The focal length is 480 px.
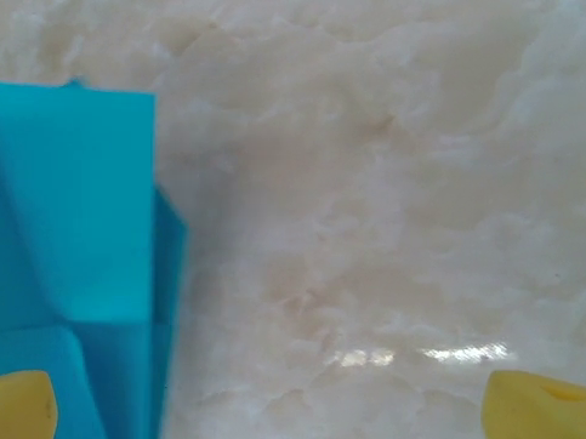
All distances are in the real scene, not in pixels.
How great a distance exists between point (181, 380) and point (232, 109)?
14.4cm

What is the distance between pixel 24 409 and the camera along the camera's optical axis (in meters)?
0.081

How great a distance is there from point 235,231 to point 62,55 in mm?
211

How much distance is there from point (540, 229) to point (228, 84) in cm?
17.1

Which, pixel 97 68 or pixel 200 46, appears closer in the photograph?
pixel 200 46

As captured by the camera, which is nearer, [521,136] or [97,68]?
[521,136]

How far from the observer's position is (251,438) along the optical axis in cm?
21.4

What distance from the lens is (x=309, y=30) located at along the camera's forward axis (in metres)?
0.249

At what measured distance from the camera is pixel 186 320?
9.52 inches

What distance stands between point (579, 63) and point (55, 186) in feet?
0.680

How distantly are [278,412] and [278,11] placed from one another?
0.206 meters

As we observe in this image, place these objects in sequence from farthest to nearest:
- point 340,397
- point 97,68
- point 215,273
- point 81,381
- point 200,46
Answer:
point 97,68
point 200,46
point 215,273
point 340,397
point 81,381

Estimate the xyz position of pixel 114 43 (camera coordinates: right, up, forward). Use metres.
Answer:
(-0.121, 0.120, 0.314)

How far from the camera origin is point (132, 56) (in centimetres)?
30.3

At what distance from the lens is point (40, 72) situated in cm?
34.3

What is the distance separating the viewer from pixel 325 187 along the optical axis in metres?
0.225

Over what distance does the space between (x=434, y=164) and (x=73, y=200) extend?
147 mm

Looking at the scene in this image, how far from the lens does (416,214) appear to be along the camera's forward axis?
0.205 metres

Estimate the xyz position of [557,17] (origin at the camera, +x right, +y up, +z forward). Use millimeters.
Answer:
(108, 82, 198)

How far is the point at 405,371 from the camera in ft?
0.632

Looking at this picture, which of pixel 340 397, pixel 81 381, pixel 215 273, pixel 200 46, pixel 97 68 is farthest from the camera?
pixel 97 68

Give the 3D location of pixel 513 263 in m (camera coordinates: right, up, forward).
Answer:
(0.083, -0.017, 0.185)

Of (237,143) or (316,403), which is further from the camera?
(237,143)
